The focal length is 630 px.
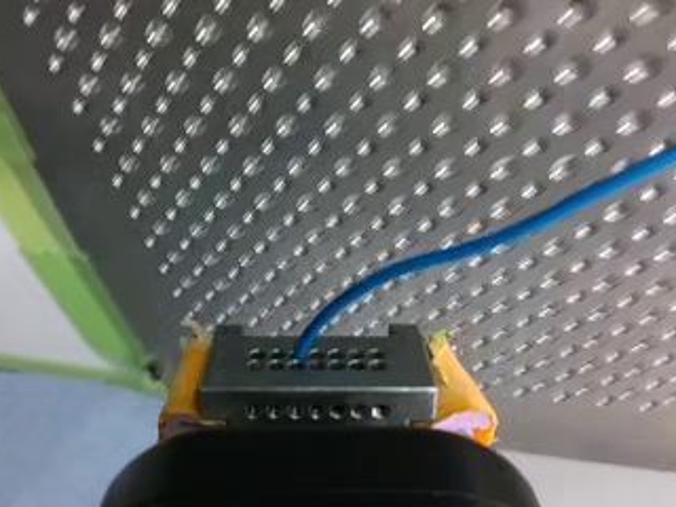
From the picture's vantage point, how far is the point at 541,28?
0.659ft

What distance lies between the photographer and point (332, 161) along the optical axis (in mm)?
257

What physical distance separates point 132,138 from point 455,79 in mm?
139

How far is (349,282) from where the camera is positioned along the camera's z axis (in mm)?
310

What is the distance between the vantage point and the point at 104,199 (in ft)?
1.00

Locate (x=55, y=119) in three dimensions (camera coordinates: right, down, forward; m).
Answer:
(-0.123, -0.059, 0.274)

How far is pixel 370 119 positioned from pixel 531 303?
0.381 ft

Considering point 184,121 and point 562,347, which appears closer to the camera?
point 184,121

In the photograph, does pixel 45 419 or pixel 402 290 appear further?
pixel 45 419

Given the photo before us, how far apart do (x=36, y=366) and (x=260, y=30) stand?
36.5 cm

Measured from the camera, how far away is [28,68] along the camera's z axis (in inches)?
10.13

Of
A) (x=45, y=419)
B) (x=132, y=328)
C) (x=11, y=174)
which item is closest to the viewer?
(x=11, y=174)

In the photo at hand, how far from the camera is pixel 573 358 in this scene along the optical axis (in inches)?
12.28

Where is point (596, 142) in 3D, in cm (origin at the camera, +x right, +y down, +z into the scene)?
(8.8, -3.8, 22.5)

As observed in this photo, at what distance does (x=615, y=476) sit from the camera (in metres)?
0.39

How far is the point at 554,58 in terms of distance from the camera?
0.21 m

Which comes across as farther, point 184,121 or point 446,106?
point 184,121

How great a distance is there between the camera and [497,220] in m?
0.26

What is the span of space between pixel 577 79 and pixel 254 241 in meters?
0.16

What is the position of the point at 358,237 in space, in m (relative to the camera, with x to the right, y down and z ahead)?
(0.009, -0.007, 0.290)

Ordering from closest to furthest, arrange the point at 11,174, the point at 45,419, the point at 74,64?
the point at 74,64 → the point at 11,174 → the point at 45,419

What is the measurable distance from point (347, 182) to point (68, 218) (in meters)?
0.16

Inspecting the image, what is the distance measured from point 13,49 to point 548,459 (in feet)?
1.18
